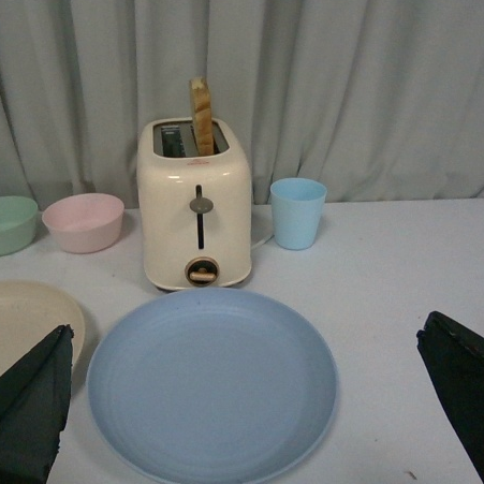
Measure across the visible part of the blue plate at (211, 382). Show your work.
Real size ~ 21.9 cm
Edges: (88, 386), (336, 386)
Size in pixels = 336 - 88 = 248 px
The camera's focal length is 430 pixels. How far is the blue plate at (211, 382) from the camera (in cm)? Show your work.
Distance from the camera = focal length * real size / size in pixels = 430 * 21.9 / 248 = 38.0 cm
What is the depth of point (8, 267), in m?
0.589
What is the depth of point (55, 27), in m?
0.548
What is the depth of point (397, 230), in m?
0.646
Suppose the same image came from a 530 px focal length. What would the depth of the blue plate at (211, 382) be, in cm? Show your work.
Distance from the camera = focal length * real size / size in pixels = 530 * 21.9 / 248 = 46.8 cm
